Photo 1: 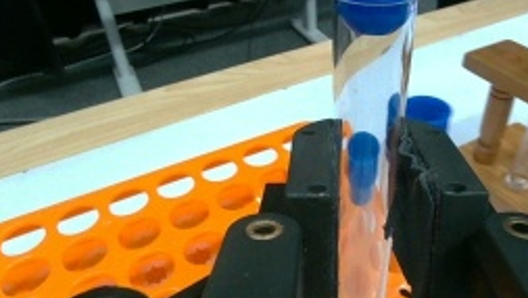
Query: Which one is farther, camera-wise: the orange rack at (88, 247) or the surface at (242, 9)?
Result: The surface at (242, 9)
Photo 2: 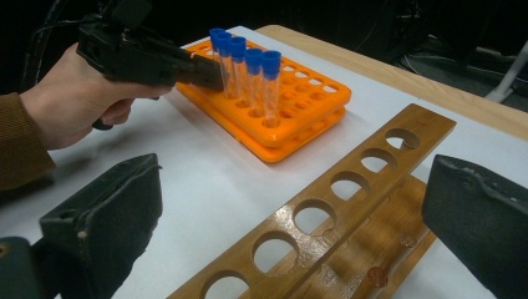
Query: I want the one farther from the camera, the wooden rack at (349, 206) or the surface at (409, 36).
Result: The surface at (409, 36)
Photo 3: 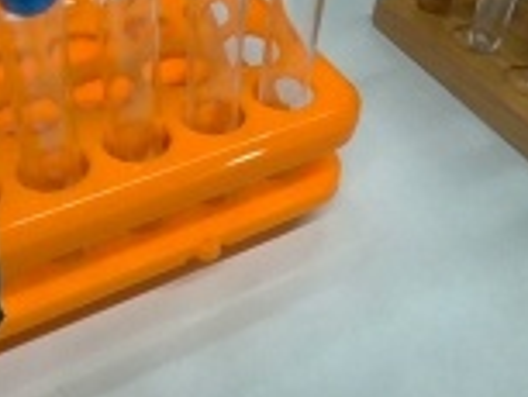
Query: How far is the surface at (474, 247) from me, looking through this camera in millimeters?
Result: 243 mm
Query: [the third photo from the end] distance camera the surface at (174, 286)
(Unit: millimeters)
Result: 182 mm
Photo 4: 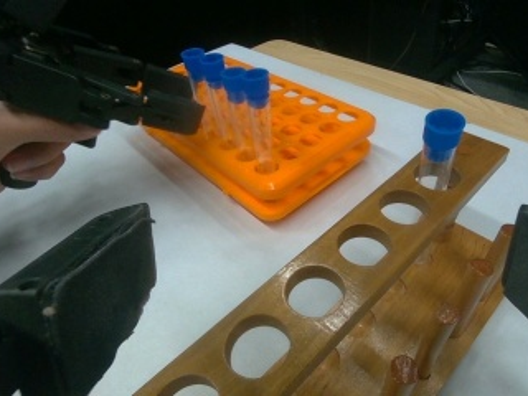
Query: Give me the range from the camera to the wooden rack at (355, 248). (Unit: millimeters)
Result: 254 mm
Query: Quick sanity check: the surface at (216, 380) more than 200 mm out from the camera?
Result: No
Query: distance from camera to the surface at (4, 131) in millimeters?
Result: 221 mm
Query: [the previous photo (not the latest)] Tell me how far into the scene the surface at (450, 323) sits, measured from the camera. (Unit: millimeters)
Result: 223 mm
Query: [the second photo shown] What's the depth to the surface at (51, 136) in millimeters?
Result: 246 mm
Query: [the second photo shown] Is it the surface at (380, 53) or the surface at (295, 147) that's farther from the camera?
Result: The surface at (380, 53)
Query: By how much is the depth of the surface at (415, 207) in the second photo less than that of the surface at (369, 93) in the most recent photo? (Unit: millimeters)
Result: 191 mm
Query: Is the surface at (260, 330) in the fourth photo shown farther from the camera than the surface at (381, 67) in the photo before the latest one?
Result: No
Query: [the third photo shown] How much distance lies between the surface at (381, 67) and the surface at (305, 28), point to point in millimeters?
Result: 116 mm
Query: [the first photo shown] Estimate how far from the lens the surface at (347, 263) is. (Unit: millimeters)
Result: 92 mm
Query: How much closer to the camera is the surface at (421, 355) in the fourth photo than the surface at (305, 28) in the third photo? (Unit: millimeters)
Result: 37 mm
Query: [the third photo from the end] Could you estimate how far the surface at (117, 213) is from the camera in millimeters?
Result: 66 mm
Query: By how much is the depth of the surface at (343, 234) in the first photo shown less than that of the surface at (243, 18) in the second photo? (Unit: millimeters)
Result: 1300 mm
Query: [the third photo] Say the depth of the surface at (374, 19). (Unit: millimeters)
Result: 320 mm
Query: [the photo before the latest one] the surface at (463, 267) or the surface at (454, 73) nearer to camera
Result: The surface at (463, 267)
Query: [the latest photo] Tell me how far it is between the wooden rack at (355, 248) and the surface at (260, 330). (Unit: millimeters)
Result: 89 mm
